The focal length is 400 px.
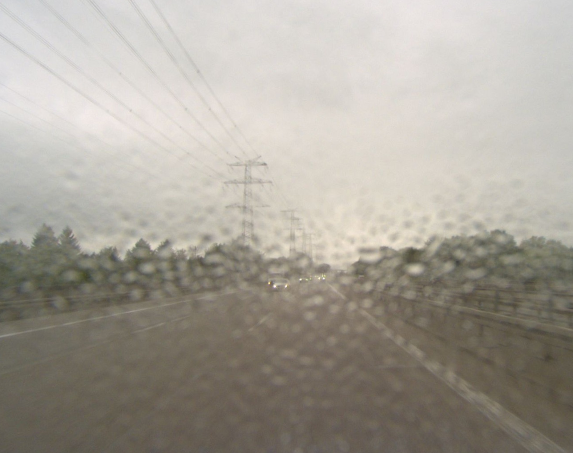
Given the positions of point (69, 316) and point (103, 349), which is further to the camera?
point (69, 316)

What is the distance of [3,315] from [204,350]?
15.8 metres

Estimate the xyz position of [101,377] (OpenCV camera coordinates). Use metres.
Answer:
(-3.30, 2.72, 7.23)

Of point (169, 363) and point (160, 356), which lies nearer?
point (169, 363)

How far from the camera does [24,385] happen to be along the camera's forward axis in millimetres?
6884

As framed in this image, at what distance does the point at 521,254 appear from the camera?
68.1 m

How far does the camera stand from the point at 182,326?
48.2 feet

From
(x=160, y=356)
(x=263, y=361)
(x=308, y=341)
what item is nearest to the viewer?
(x=263, y=361)

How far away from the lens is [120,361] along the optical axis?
8455mm

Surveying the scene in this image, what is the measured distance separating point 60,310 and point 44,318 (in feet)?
12.1

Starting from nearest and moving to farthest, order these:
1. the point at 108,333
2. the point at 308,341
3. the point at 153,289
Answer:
1. the point at 308,341
2. the point at 108,333
3. the point at 153,289

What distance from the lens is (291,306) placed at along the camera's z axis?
22226mm

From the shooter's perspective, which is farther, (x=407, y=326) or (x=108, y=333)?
(x=108, y=333)

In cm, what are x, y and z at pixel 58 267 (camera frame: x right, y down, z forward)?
(-3404, 652, 6326)

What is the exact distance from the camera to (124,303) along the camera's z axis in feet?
94.9

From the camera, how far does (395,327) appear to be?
12047 millimetres

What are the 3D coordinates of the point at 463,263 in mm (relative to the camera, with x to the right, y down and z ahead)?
(33489, 6972, 73610)

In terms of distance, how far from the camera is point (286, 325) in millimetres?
13761

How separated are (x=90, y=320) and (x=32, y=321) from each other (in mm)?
2918

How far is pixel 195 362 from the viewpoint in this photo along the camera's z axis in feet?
27.1

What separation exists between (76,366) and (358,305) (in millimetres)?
15711

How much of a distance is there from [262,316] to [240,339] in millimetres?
6253

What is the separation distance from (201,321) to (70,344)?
5.27 m
